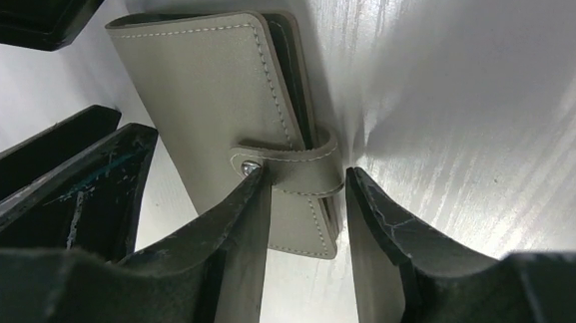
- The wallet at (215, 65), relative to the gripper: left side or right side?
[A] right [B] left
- B
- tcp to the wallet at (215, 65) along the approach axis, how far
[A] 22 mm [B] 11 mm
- A
